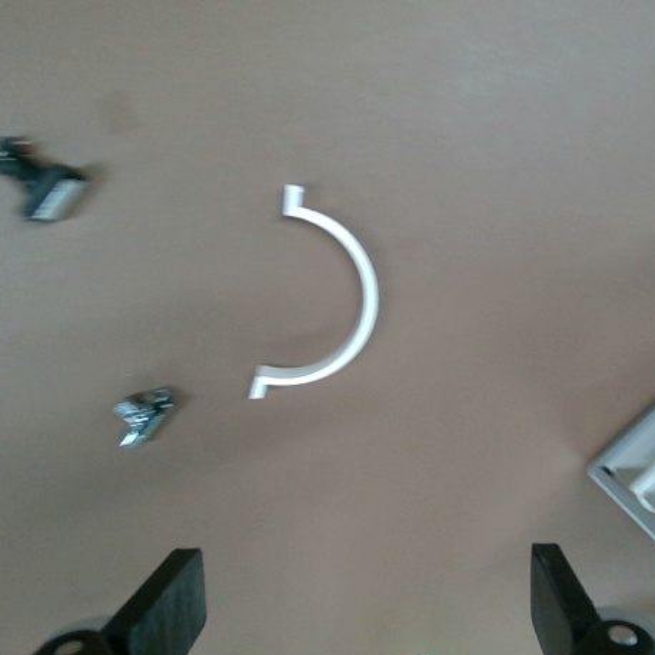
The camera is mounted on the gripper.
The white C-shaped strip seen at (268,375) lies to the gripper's left.
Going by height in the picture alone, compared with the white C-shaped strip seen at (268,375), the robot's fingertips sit lower.
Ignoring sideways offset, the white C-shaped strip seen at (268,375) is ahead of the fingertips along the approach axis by 0.354 metres.
